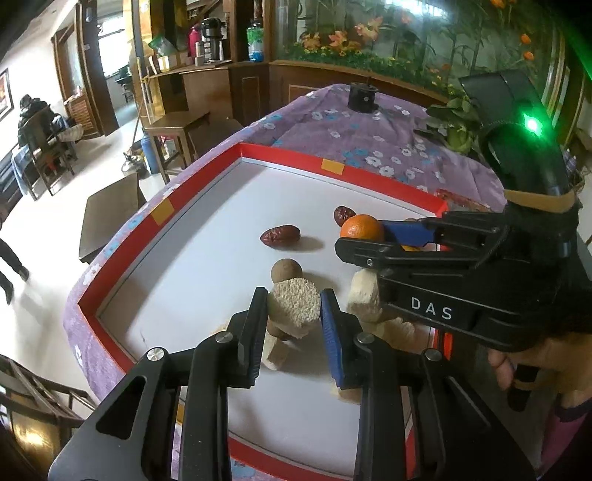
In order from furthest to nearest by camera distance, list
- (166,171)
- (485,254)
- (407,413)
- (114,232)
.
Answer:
(166,171), (114,232), (407,413), (485,254)

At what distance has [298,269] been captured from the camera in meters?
0.156

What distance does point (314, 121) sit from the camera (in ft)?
1.241

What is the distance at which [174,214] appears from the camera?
209 millimetres

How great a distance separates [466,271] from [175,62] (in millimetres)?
2013

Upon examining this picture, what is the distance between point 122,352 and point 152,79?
2068 mm

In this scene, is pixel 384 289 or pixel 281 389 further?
pixel 281 389

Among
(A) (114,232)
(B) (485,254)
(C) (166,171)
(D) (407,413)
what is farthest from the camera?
(C) (166,171)

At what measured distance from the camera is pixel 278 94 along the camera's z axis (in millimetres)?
1253

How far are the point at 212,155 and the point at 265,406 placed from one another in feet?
0.985

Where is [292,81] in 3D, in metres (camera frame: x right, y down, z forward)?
(-0.007, -0.983, 1.152)

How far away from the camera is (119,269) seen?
160 mm

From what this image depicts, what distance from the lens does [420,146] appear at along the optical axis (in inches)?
14.02

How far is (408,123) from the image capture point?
43.2 cm

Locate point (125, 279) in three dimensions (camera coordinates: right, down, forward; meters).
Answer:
(-0.153, 0.034, 0.166)

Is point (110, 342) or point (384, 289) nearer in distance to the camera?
point (384, 289)

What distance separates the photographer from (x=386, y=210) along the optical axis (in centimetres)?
22.7

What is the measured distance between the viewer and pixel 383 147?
0.333 metres

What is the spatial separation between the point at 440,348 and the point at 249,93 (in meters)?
1.550

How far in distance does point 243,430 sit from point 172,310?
102 mm

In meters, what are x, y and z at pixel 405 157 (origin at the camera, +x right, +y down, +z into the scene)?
(0.183, -0.137, 0.320)

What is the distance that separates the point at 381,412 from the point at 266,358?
0.076m

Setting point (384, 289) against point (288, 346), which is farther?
point (288, 346)
